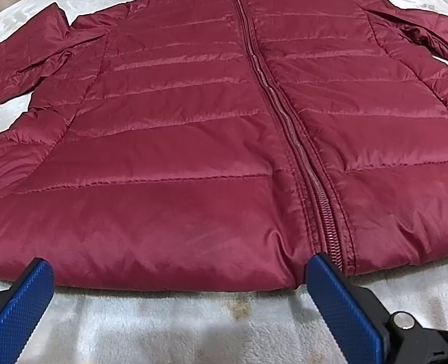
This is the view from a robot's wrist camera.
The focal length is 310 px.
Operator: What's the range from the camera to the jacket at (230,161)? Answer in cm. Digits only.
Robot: 18.9
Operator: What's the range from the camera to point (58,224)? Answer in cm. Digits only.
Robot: 15.1
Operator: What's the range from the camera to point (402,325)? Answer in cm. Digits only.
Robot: 7.3
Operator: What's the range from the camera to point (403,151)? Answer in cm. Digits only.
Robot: 19.0
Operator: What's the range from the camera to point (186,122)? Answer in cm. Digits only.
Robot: 22.5
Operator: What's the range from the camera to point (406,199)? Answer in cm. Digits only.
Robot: 15.8
